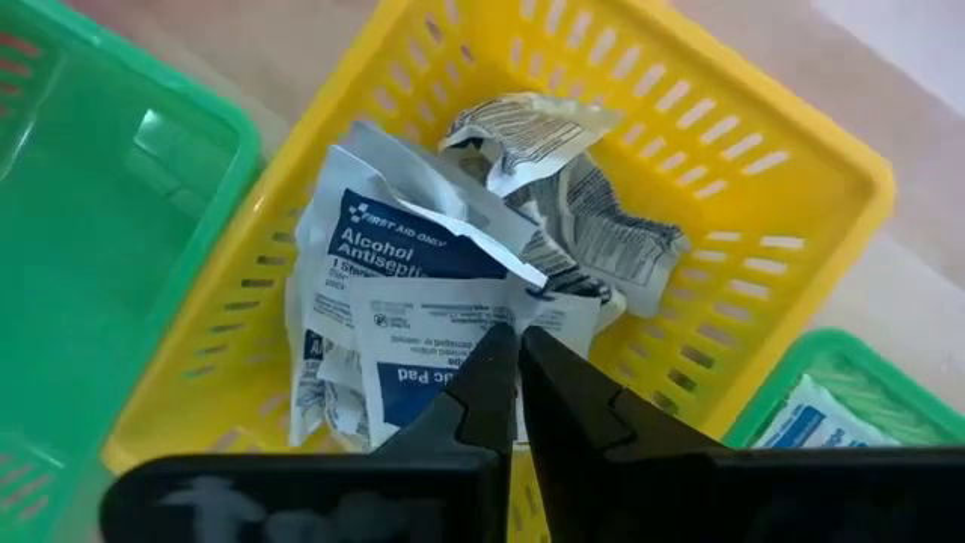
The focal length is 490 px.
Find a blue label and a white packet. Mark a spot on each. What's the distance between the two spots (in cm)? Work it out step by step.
Blue label: pixel (386, 240), depth ≈ 11.7 cm
White packet: pixel (816, 423), depth ≈ 12.9 cm
Difference in the image plane ≈ 12.2 cm
Depth difference = 12.9 − 11.7 = 1.2 cm
Total distance = √(difference in the image plane² + depth difference²) = √(12.2² + 1.2²) = 12.3 cm
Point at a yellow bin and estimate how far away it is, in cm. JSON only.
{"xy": [729, 163], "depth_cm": 12.9}
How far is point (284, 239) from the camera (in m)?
0.120
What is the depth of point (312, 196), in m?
0.117
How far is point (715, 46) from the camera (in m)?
0.103
